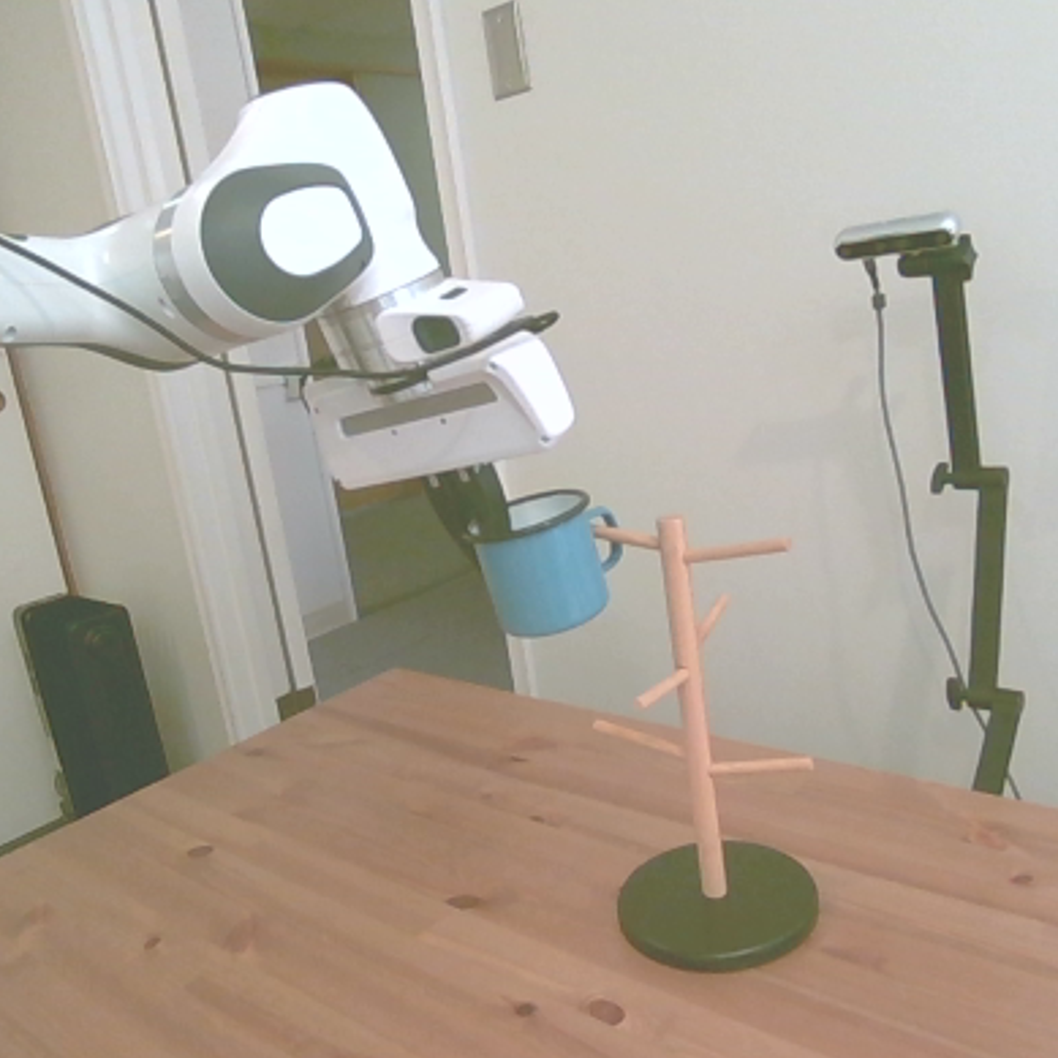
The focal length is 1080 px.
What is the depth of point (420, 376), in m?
0.697
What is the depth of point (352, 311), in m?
0.671
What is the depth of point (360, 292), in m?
0.664
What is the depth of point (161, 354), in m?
0.669
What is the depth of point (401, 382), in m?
0.698
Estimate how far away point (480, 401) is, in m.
0.690
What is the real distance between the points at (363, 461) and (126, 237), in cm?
21.4
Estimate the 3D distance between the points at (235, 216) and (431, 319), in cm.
13.1
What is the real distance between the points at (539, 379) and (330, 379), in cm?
17.6
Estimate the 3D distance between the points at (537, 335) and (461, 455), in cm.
9.7
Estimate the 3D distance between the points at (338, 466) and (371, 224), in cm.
19.8
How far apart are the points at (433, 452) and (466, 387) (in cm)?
5.9
